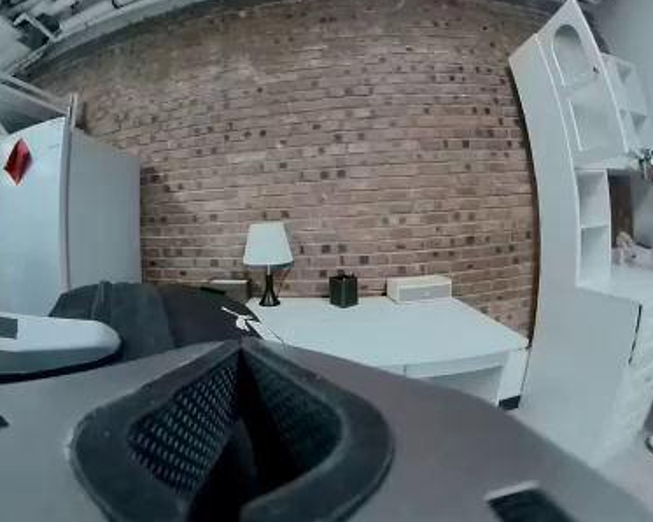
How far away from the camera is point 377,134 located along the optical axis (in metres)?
1.22

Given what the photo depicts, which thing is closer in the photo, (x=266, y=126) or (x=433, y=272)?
(x=266, y=126)

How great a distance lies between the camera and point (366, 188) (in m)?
1.25

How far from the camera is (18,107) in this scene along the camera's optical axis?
66.7 cm

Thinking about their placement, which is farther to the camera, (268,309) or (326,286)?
(326,286)

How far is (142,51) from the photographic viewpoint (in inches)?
40.03

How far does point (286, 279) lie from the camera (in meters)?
1.28

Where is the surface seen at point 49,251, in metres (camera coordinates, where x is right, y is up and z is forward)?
(-0.936, -0.014, 0.597)

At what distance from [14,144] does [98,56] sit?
3.499 ft

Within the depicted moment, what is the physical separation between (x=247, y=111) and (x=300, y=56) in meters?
0.41

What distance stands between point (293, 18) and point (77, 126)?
153.6 centimetres

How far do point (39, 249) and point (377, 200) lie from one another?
1.44m

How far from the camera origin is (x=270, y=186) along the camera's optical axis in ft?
3.97

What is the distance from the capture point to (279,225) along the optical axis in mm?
1103

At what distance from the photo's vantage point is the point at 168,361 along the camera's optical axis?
0.272ft

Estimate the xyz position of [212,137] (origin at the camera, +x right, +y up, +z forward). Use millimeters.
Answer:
(-552, 623, 1148)

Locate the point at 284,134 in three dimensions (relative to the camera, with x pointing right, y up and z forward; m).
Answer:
(-0.180, 0.612, 1.180)

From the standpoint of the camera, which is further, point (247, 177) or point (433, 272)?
point (433, 272)

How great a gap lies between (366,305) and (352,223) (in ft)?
1.23

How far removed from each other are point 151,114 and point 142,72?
0.32 meters

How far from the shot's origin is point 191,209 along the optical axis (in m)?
1.19
